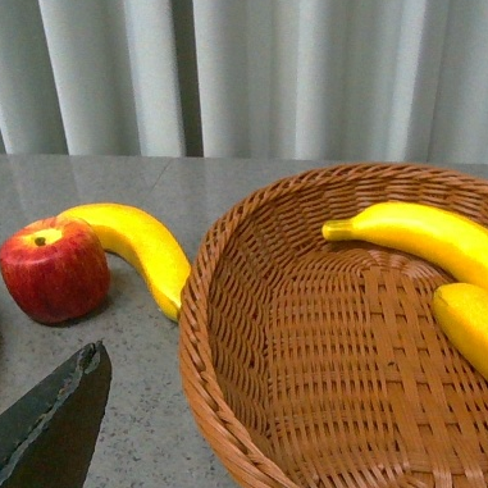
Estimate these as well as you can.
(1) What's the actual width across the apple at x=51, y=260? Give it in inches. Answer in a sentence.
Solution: A gripper closing on the apple at x=51, y=260 needs an opening of about 2.6 inches.
